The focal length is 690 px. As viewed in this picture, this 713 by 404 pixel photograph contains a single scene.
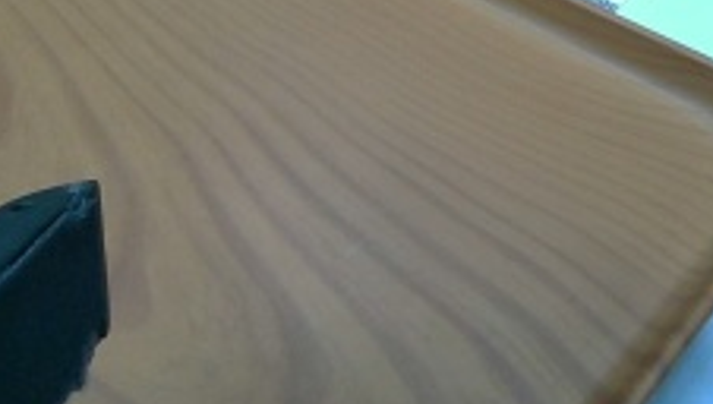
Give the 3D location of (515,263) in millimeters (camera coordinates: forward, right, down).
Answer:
(157, 36, 14)

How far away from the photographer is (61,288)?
77mm

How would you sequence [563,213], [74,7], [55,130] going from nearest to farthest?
[563,213] → [55,130] → [74,7]

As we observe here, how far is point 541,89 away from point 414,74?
36 mm

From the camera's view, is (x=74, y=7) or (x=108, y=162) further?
(x=74, y=7)

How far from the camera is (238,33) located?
0.212 m

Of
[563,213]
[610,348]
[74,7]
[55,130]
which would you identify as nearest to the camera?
[610,348]

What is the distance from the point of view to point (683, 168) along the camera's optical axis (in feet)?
0.564

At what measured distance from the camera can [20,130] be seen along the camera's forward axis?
0.190 metres

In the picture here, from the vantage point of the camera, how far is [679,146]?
0.176 meters

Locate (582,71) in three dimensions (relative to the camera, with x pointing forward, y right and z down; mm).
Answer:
(194, 64, -38)

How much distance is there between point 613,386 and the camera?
5.47 inches

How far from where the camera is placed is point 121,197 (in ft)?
0.572

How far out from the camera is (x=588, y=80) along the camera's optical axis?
0.192 m

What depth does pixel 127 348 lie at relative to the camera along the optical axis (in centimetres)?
14.9

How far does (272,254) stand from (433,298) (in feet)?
0.127

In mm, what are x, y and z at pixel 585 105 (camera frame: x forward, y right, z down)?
(186, 62, -26)

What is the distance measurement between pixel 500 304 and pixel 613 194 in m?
0.043

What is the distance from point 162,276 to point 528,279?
8.3 cm

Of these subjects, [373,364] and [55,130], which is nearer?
[373,364]

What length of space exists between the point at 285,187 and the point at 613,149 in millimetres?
85

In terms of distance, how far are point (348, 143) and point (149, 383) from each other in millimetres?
77

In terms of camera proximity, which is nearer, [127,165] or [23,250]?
[23,250]
